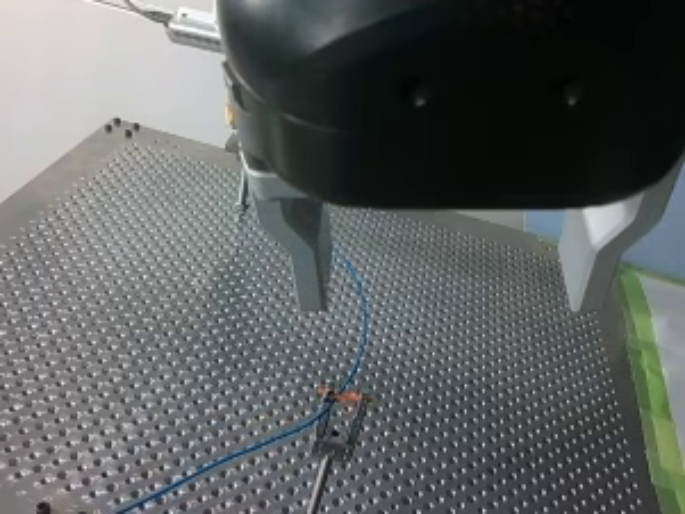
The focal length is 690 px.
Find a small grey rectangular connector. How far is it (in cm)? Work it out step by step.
Position in the image: (192, 28)
Endpoints: (192, 47), (200, 11)
Apparent size = √((200 − 192)² + (47 − 11)²) = 37 px
Real size ≈ 3.6 cm
Depth = focal length × real size / apparent size = 690 × 3.6 / 37 = 67.1 cm
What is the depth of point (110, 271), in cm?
77.8
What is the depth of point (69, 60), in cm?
152.8
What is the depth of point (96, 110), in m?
1.586
